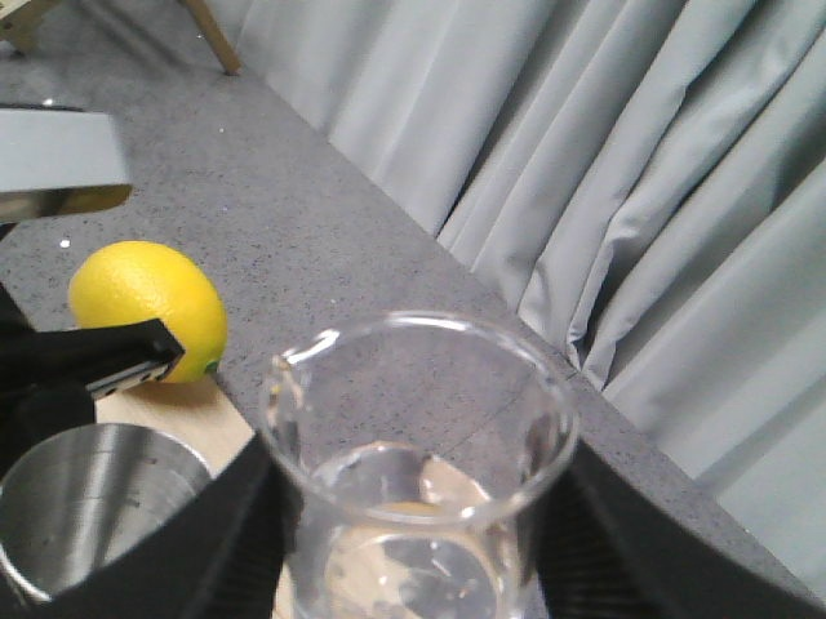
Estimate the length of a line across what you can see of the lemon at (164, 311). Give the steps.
Actual size ~ 8.0 cm
Opposite edges: (86, 261), (223, 348)
Size in pixels = sqrt((223 - 86)**2 + (348 - 261)**2) = 162 px
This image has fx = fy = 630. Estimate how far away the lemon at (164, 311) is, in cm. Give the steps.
Depth = focal length * actual size / size in pixels = 630 * 8.0 / 162 = 31.1 cm
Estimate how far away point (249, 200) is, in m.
0.56
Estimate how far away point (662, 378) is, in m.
0.55
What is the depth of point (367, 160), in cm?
72.9
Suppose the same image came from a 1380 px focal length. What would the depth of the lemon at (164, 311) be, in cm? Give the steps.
Depth = focal length * actual size / size in pixels = 1380 * 8.0 / 162 = 68.1 cm
